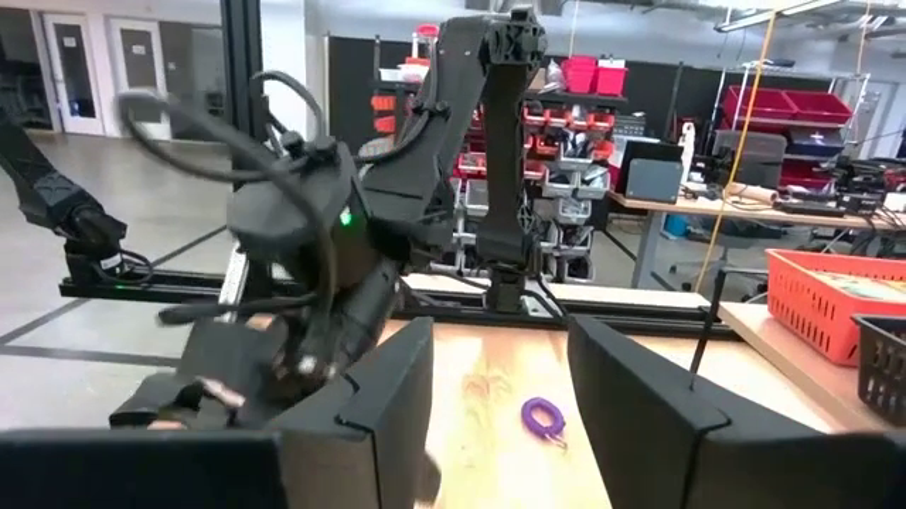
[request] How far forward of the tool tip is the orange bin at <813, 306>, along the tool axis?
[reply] roughly 210 mm
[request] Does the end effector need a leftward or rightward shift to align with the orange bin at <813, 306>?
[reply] right
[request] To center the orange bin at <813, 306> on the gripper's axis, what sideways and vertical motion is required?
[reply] 257 mm right / 97 mm down
